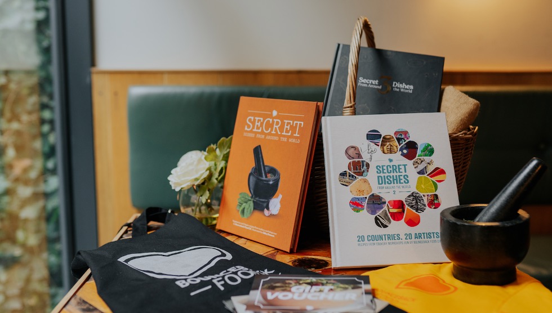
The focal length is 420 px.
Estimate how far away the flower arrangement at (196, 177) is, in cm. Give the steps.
Edge pixels: (227, 137), (194, 213)
Physical size ≈ 19.1 cm
Size in the image = √((227 - 194)² + (213 - 137)²) = 83 px
Depth = focal length × physical size / size in the image = 420 × 19.1 / 83 = 96.7 cm
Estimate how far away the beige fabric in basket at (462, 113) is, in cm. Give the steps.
Edge pixels: (451, 85), (451, 134)
Physical size ≈ 10.8 cm
Size in the image = 134 - 85 = 49 px
Depth = focal length × physical size / size in the image = 420 × 10.8 / 49 = 92.6 cm
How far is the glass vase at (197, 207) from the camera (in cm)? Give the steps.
Edge pixels: (177, 197), (221, 197)
Physical size ≈ 10.5 cm
Size in the image = 221 - 177 = 44 px
Depth = focal length × physical size / size in the image = 420 × 10.5 / 44 = 100.2 cm
